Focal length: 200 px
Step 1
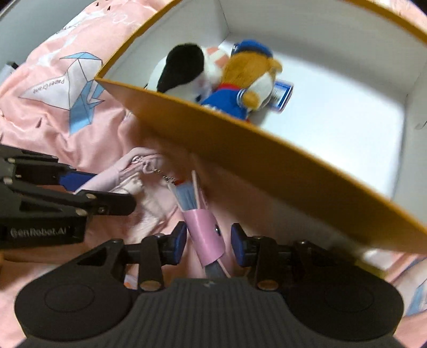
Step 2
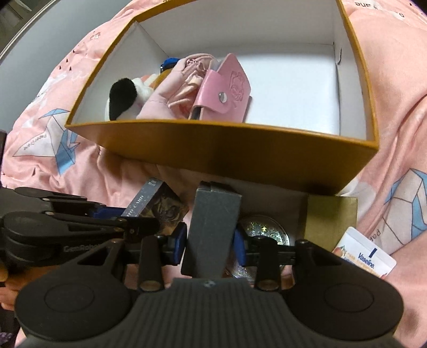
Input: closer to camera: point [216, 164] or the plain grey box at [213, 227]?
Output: The plain grey box at [213, 227]
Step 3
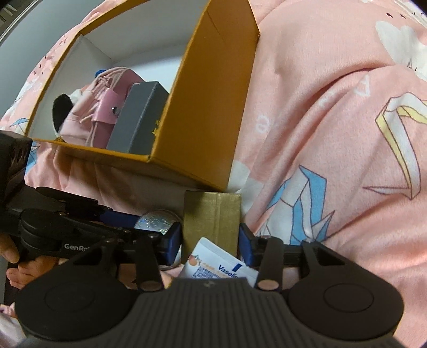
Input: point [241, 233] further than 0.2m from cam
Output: No
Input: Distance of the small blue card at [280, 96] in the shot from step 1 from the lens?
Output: About 0.203m
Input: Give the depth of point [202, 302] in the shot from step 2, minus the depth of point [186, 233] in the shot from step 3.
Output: -0.077m
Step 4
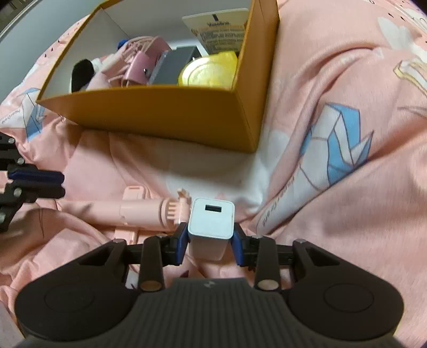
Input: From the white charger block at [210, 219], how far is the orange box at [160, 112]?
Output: About 0.089m
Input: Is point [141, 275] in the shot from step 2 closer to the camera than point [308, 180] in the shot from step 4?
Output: Yes
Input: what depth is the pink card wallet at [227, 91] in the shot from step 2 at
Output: About 0.173m
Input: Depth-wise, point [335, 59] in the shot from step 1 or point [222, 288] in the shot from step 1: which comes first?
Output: Point [222, 288] in the shot from step 1
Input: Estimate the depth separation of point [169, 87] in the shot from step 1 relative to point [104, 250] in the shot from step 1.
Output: About 0.104m
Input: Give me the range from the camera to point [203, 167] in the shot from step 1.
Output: About 0.218m
